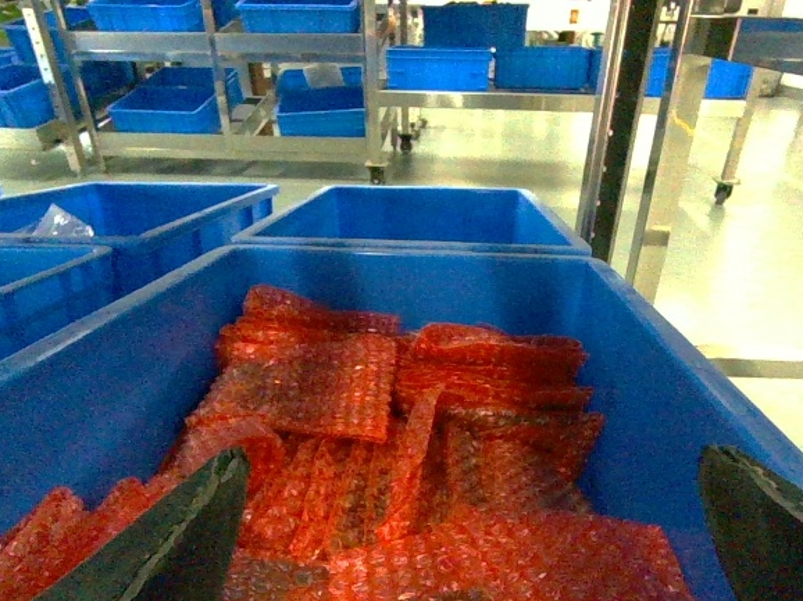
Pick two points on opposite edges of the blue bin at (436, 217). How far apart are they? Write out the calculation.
True span ≈ 34.5 cm
Edges: (279, 213), (564, 222)
Span in pixels = √((564 − 279)² + (222 − 213)²) = 285 px
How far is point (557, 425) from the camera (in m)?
0.405
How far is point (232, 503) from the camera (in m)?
0.091
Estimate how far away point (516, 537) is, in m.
0.249
